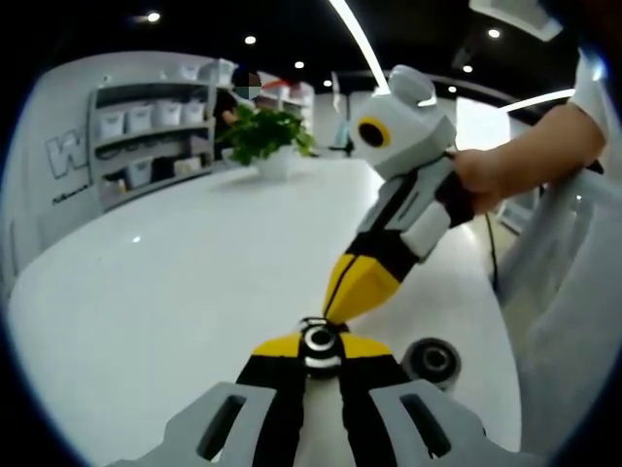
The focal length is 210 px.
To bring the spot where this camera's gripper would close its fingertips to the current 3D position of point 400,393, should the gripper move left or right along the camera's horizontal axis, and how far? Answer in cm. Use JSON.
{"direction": "right", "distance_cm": 2.5}

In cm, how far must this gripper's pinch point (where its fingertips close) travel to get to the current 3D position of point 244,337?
6.8

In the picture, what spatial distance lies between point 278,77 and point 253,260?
175.62 inches

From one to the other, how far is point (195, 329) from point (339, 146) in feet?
6.727

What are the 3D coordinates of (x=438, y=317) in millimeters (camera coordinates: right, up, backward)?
(109, -69, -152)

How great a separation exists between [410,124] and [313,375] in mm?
175

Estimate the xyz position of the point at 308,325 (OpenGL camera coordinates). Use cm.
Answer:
(-0.5, -5.8, -13.2)

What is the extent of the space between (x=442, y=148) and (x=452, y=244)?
214 mm

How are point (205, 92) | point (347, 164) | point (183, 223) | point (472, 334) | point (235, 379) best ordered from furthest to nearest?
point (205, 92) → point (347, 164) → point (183, 223) → point (472, 334) → point (235, 379)

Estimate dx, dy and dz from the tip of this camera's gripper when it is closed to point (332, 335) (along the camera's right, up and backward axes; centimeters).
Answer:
(0.7, -0.3, -0.8)

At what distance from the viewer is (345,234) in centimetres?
30.7

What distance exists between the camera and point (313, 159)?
5.258 ft

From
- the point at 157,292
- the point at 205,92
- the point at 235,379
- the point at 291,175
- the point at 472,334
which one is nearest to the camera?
the point at 235,379

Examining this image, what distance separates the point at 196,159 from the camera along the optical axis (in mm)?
2045

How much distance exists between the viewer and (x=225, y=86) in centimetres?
183.3

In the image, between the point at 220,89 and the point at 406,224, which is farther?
the point at 220,89

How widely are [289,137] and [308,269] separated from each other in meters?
0.577

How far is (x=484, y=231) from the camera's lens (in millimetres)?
320

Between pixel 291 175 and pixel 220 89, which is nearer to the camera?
pixel 291 175

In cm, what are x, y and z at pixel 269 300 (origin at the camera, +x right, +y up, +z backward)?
(-4.3, -5.6, -18.3)

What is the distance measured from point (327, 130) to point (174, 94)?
369.5 cm

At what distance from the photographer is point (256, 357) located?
0.079 metres

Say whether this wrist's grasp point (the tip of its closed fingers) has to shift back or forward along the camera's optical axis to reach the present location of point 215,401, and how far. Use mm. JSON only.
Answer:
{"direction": "back", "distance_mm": 69}

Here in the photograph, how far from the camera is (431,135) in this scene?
0.358 feet

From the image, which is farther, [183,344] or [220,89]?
[220,89]

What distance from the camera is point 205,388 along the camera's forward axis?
3.78 inches

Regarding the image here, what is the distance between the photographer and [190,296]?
0.586 feet
